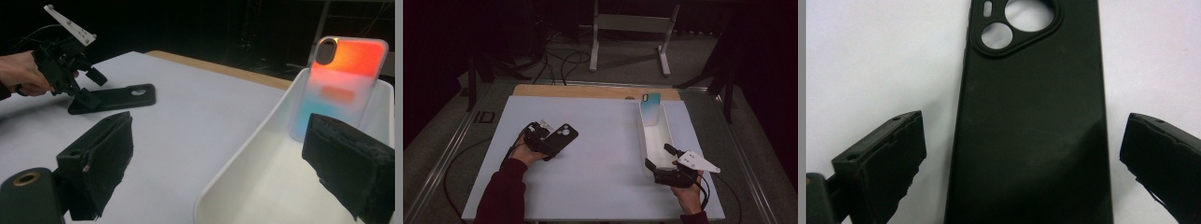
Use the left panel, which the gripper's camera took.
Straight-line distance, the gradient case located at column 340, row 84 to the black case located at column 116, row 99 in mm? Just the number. 376
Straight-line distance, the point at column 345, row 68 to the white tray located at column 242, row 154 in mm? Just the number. 201
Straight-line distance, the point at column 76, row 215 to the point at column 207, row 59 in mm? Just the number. 1679
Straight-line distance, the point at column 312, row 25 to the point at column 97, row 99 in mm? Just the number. 1783
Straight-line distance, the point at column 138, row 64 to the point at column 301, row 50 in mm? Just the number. 1756
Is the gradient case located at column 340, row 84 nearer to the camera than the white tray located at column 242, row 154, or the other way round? white tray
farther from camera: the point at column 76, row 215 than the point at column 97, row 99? No
